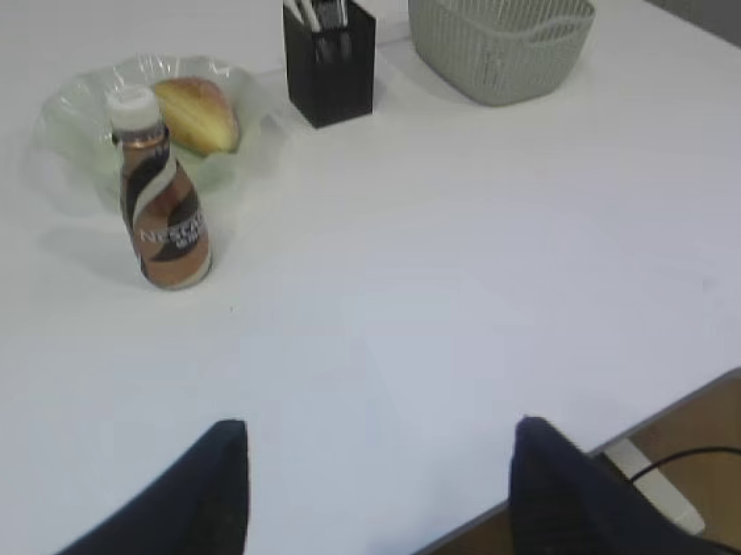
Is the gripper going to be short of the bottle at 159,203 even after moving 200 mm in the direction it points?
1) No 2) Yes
2

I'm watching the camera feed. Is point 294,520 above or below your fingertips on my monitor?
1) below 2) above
1

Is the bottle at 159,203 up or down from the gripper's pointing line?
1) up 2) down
2

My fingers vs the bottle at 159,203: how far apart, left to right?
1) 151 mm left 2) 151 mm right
1

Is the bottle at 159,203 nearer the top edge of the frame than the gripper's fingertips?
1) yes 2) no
1

